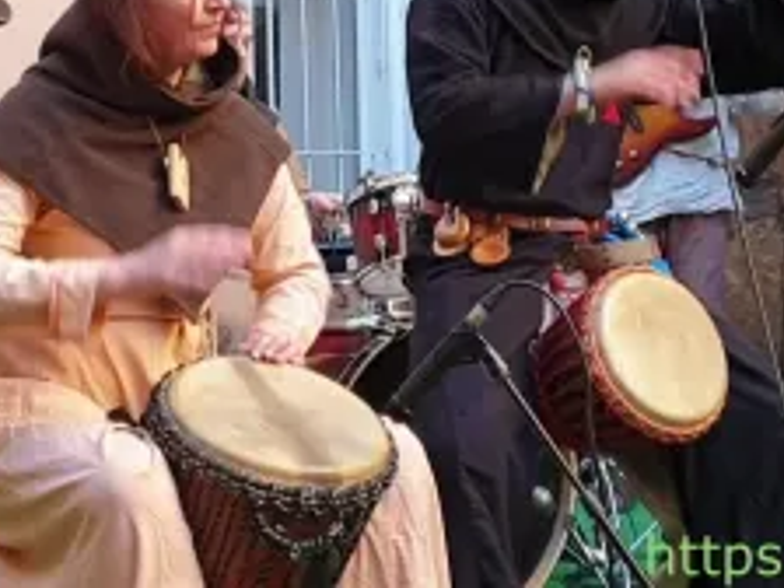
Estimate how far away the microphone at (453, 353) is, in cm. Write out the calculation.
Edge pixels: (513, 287), (390, 416)
Actual span across the view: about 31.4 cm
Apparent span = sqrt((513 - 390)^2 + (416 - 287)^2) = 178 px
Focal length: about 1880 px
Distance = focal length * actual span / apparent span = 1880 * 31.4 / 178 = 331.6 cm
